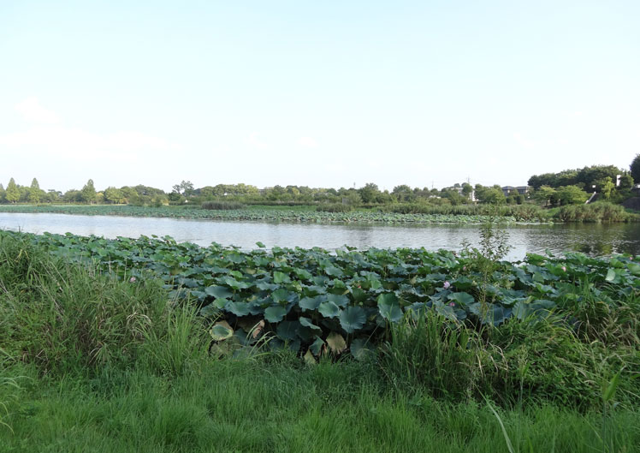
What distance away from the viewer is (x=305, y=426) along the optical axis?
1.99m

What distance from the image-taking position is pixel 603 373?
2.44 metres

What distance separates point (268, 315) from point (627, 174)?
61165 millimetres

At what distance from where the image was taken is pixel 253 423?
2092 mm

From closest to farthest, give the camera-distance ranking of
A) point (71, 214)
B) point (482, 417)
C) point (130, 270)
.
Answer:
point (482, 417), point (130, 270), point (71, 214)

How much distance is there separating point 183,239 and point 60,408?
14.3m

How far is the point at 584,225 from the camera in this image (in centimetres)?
2567

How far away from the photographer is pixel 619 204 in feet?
129

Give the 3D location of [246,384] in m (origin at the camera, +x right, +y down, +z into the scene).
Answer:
(-0.49, 1.06, 2.51)

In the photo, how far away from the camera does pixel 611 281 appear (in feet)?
12.9

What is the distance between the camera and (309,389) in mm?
2508

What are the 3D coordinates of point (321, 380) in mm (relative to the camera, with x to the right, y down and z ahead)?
(9, 1103, 2689)

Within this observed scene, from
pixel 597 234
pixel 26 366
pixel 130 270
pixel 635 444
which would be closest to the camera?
pixel 635 444

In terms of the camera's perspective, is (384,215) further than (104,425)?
Yes

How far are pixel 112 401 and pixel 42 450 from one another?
1.68 feet

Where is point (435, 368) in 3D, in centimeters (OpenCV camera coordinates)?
(78, 96, 254)

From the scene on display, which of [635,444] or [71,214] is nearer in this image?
[635,444]

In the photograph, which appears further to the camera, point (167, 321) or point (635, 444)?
point (167, 321)

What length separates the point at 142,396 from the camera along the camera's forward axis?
2.30m

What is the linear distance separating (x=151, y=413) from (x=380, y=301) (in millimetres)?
1977

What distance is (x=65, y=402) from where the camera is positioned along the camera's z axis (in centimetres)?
225

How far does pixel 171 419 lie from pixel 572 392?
2.45 m

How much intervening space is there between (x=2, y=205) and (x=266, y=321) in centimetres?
9737
